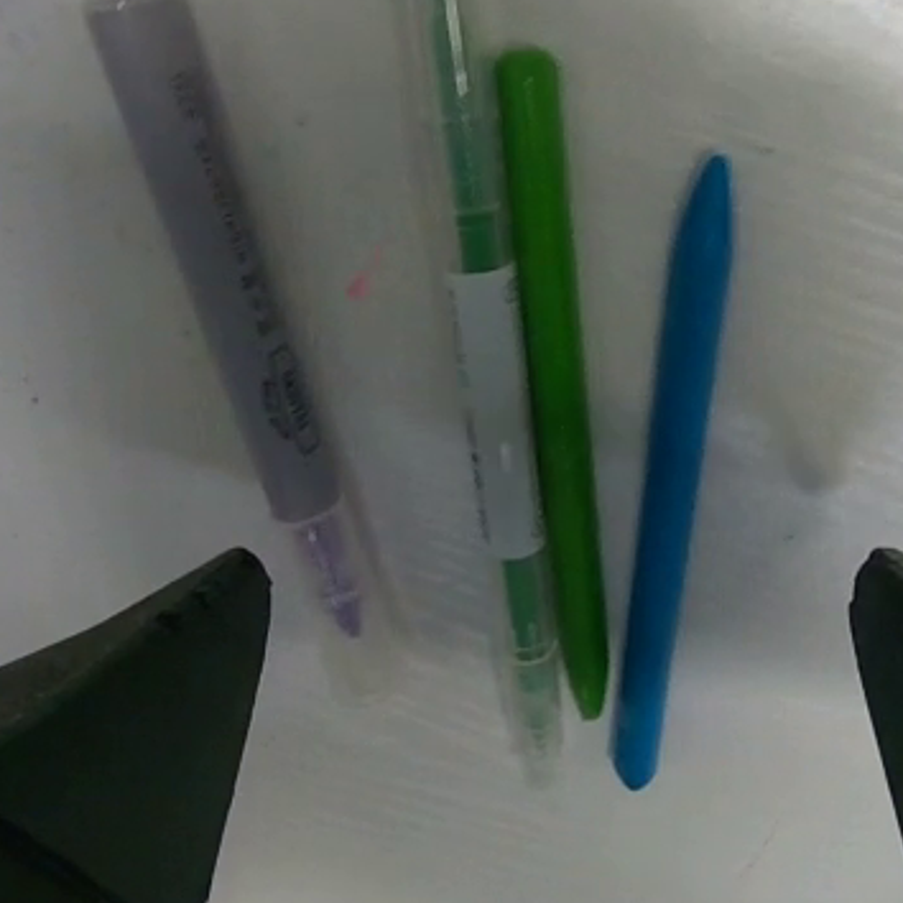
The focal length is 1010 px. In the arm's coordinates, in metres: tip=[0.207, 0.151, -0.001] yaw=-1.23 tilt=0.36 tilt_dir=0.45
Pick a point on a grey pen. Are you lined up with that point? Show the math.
Grey pen: pixel (141, 24)
Going straight down, the gripper lands at: (561, 521)
Gap right in the image ≈ -0.053 m
Gap up in the image ≈ 0.075 m
Image right, in the arm's axes = (cos(yaw), sin(yaw)) = (cos(-1.23), sin(-1.23)) = (0.334, -0.942)
Image up, in the arm's axes = (-sin(yaw), cos(yaw)) = (0.942, 0.334)
Move = gap right × image right + gap up × image up = -0.053 × (0.334, -0.942) + 0.075 × (0.942, 0.334) = (0.053, 0.075) m
New position = tip + move = (0.207, 0.151) + (0.053, 0.075) = (0.260, 0.226) m
Length of the move = √(0.053² + 0.075²) = 0.092 m
Lined up (within 0.02 m)? 0.092 ≥ 0.02, so no
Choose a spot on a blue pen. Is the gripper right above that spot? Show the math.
Blue pen: pixel (702, 248)
Going straight down, the gripper lands at: (561, 521)
Gap right in the image ≈ 0.020 m
Gap up in the image ≈ 0.045 m
Image right, in the arm's axes = (cos(yaw), sin(yaw)) = (cos(-1.23), sin(-1.23)) = (0.334, -0.942)
Image up, in the arm's axes = (-sin(yaw), cos(yaw)) = (0.942, 0.334)
Move = gap right × image right + gap up × image up = 0.020 × (0.334, -0.942) + 0.045 × (0.942, 0.334) = (0.049, -0.004) m
New position = tip + move = (0.207, 0.151) + (0.049, -0.004) = (0.256, 0.147) m
Length of the move = √(0.049² + (-0.004)²) = 0.049 m
Lined up (within 0.02 m)? 0.049 ≥ 0.02, so no
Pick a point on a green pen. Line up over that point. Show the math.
Green pen: pixel (526, 75)
Going straight down, the gripper lands at: (561, 521)
Gap right in the image ≈ -0.003 m
Gap up in the image ≈ 0.069 m
Image right, in the arm's axes = (cos(yaw), sin(yaw)) = (cos(-1.23), sin(-1.23)) = (0.334, -0.942)
Image up, in the arm's axes = (-sin(yaw), cos(yaw)) = (0.942, 0.334)
Move = gap right × image right + gap up × image up = -0.003 × (0.334, -0.942) + 0.069 × (0.942, 0.334) = (0.064, 0.026) m
New position = tip + move = (0.207, 0.151) + (0.064, 0.026) = (0.271, 0.177) m
Length of the move = √(0.064² + 0.026²) = 0.069 m
Lined up already (within 0.02 m)? 0.069 ≥ 0.02, so no
